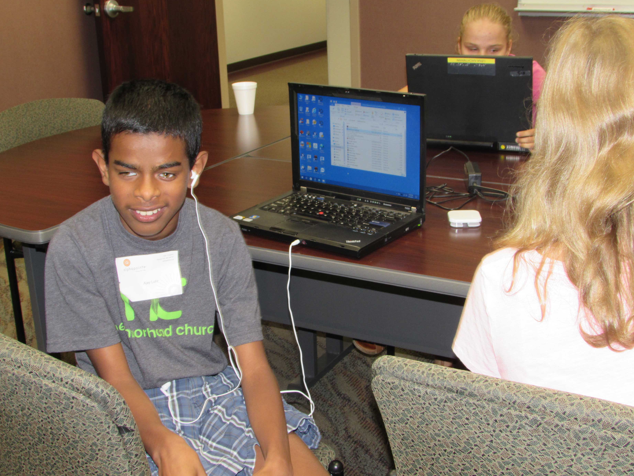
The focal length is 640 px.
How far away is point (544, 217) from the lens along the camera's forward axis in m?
0.87

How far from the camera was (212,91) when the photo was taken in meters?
3.92

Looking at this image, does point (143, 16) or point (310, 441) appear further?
point (143, 16)

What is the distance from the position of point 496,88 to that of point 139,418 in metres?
1.26

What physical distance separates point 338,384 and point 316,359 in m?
0.14

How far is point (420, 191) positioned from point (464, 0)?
2845mm

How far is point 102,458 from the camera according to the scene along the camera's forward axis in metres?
0.71

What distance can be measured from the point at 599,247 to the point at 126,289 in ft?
2.55

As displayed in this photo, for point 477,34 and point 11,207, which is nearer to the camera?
point 11,207

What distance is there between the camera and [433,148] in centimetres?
205

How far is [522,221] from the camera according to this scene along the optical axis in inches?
35.4

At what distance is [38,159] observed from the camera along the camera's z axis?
1974 mm

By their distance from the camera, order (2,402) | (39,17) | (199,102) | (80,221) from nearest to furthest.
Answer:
(2,402) < (80,221) < (39,17) < (199,102)

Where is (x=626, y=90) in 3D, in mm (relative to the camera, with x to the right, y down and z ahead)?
(385, -184, 804)

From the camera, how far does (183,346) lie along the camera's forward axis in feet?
3.90

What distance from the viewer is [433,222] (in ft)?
4.69

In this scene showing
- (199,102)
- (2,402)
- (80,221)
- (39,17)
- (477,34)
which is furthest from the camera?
(199,102)

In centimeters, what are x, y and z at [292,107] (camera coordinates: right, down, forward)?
(-6, -30, 148)

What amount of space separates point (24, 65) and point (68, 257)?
249 cm

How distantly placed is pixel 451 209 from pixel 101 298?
2.67 ft

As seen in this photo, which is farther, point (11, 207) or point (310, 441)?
point (11, 207)

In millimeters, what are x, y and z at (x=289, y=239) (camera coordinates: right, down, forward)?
(-56, 3, 1315)

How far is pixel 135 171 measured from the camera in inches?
44.9
